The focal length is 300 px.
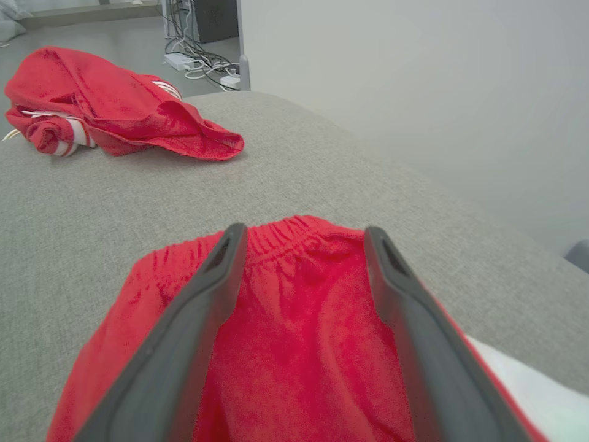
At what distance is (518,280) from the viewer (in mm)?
190

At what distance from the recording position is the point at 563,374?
0.465ft

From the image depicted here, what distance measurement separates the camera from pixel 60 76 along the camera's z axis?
0.290 metres

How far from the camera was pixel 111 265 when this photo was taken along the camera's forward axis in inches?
7.15

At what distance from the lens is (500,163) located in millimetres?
446

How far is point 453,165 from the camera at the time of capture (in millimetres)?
510

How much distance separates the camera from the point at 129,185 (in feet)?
0.792

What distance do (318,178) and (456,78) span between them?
1.172ft

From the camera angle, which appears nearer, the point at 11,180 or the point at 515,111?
the point at 11,180

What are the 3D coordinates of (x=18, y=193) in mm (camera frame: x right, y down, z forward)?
(-216, -21, 237)

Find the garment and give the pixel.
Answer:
(537, 392)

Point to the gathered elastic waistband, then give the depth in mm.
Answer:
(292, 232), 123 mm

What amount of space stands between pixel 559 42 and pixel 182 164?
46.4 cm

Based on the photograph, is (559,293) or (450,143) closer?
(559,293)

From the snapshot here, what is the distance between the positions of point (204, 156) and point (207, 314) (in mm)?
208

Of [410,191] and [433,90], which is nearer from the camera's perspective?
[410,191]

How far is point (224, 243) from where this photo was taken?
9.5 cm

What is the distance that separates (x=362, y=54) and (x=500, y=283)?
0.546 metres

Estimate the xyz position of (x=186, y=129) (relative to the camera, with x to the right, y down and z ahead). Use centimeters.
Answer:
(-9.2, -7.9, 25.9)
